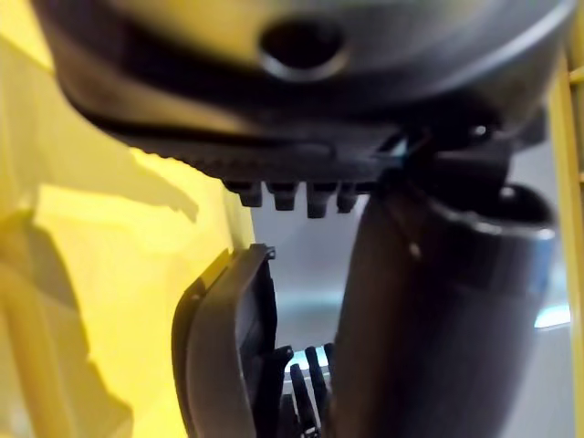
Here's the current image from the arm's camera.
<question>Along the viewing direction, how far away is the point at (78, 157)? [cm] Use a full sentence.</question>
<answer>The estimated depth of the point at (78, 157) from the camera is 11.0 centimeters.</answer>
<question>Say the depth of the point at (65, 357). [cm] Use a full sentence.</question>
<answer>The camera is separated from the point at (65, 357) by 9.1 centimeters.</answer>
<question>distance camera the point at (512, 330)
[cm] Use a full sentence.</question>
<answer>Seen from the camera, the point at (512, 330) lies at a depth of 4.6 centimeters.</answer>
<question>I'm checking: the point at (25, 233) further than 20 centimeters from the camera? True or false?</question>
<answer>false</answer>
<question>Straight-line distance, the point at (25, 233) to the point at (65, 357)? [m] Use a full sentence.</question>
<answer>From the point at (25, 233) to the point at (65, 357) it is 0.043 meters.</answer>
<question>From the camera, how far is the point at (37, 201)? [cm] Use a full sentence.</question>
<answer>The distance from the camera to the point at (37, 201) is 8.9 centimeters.</answer>
